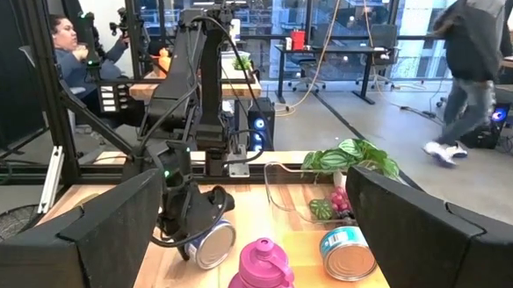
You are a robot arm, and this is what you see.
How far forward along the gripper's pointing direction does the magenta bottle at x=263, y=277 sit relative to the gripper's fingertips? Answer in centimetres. Roughly 9.4 cm.
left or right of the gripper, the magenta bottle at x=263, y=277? Right.
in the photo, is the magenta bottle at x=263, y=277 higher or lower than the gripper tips Lower.
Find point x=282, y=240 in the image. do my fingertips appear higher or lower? Higher.
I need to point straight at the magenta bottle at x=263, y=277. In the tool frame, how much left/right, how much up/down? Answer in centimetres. 1.6 cm right, 15.0 cm down.
